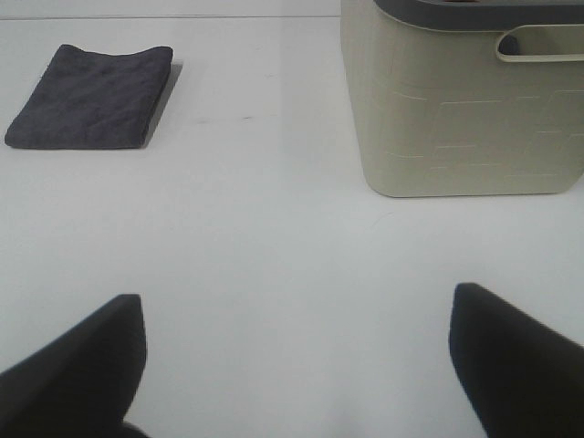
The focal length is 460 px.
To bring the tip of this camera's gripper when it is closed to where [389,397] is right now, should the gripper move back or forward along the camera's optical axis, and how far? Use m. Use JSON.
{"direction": "forward", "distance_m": 0.222}

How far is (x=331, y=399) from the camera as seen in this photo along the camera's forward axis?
342 millimetres

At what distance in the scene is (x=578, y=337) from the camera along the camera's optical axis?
372 mm

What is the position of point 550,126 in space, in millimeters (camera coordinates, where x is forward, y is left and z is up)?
(385, -216, 64)

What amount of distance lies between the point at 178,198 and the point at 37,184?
0.487ft

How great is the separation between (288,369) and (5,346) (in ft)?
0.747

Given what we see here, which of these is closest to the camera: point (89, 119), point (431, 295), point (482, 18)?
point (482, 18)

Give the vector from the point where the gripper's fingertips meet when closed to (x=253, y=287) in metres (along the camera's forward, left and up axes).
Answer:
(0.280, 0.034, -0.043)

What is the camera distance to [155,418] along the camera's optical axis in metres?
0.334

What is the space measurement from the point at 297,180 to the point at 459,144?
0.537 ft

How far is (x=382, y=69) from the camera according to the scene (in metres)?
0.365

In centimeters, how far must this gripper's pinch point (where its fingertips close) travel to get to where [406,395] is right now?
26.4

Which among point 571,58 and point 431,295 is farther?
point 431,295

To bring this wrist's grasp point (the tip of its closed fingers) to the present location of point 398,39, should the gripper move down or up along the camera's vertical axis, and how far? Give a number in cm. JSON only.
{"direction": "up", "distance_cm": 14.9}

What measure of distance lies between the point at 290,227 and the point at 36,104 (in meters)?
0.335

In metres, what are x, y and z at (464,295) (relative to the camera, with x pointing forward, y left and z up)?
(0.112, -0.042, -0.022)

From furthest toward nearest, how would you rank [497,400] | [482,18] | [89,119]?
[89,119] → [482,18] → [497,400]

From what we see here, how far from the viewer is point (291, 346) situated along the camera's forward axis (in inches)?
14.46

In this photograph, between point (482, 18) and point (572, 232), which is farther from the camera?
point (572, 232)

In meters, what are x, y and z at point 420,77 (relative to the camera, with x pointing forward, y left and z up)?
(0.345, -0.096, 0.095)

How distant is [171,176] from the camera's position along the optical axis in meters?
0.485

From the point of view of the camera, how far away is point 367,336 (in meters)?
0.372

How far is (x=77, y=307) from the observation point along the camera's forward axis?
0.390m

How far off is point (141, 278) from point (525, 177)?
14.55 inches

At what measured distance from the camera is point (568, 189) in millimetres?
472

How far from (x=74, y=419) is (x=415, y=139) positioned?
356 mm

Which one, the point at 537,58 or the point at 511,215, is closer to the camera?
the point at 537,58
